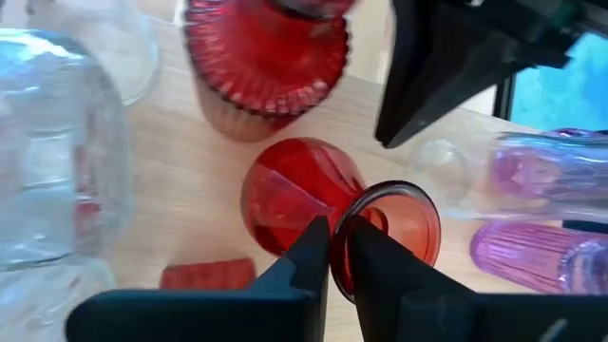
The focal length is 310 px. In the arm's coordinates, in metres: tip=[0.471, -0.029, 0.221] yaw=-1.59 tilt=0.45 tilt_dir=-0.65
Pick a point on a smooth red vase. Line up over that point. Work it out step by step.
Smooth red vase: at (395, 207)
Spot straight below the gripper: (287, 206)
Error right in the picture: about 0.019 m
Error up in the picture: about 0.007 m
Picture right, in the arm's axes = (cos(yaw), sin(yaw)) = (cos(-1.59), sin(-1.59)) = (-0.019, -1.000)
Picture up, in the arm's axes = (-sin(yaw), cos(yaw)) = (1.000, -0.019)
Move = error right * picture right + error up * picture up = 0.019 * (-0.019, -1.000) + 0.007 * (1.000, -0.019) = (0.007, -0.019) m
New position = tip + move = (0.471, -0.029) + (0.007, -0.019) = (0.478, -0.048) m
Distance to move = sqrt(0.007^2 + (-0.019)^2) = 0.02025 m
Already lined up (within 0.02 m)? 0.02025 >= 0.02, so no
